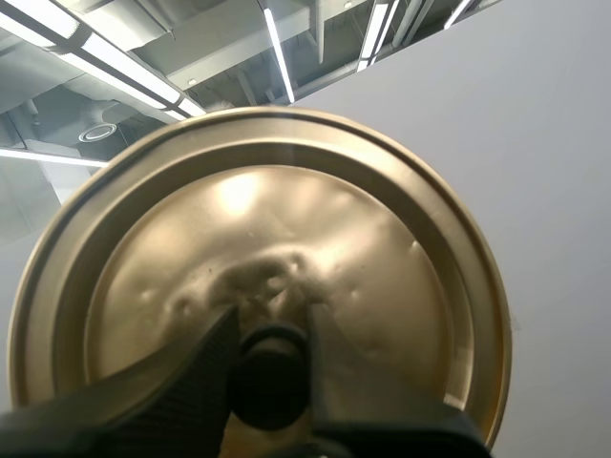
How much distance separates the camera from the lid @ 259,220?
(A) 0.14 metres
(B) 0.04 metres
(C) 0.26 metres
(D) 0.08 metres
A
Please identify which of pixel 442,147 and pixel 53,168 is nearest the camera.
(A) pixel 442,147
(B) pixel 53,168
A
How far back from the lens is pixel 108,115?
(A) 0.40 metres
(B) 0.69 metres
(C) 1.21 metres
(D) 2.12 metres
D
Looking at this photo, what's the depth of pixel 12,229?
(A) 1.04 metres
(B) 2.24 metres
B
which is nearer, pixel 404,78 or pixel 168,46
(A) pixel 404,78
(B) pixel 168,46
A
How far away from the viewer does pixel 182,76 sit?
(A) 1.45 metres
(B) 2.73 metres
(C) 0.77 metres
(D) 0.41 metres
B
